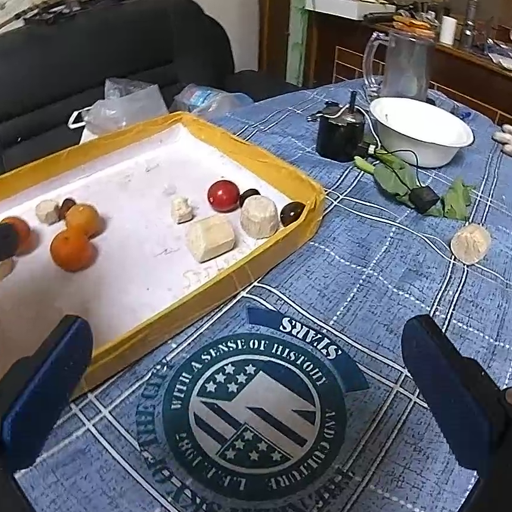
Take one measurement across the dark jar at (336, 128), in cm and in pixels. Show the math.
Actual span ≈ 6.2 cm
Opposite edges: (316, 133), (365, 123)
Span in the image = sqrt((365 - 316)^2 + (133 - 123)^2) = 50 px
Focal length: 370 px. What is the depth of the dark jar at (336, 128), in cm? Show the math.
Distance = focal length * actual span / span in the image = 370 * 6.2 / 50 = 45.9 cm
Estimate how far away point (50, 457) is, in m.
0.170
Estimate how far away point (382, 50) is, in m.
0.974
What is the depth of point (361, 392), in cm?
22.1
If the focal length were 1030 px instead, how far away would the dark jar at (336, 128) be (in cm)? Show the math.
Distance = focal length * actual span / span in the image = 1030 * 6.2 / 50 = 127.7 cm
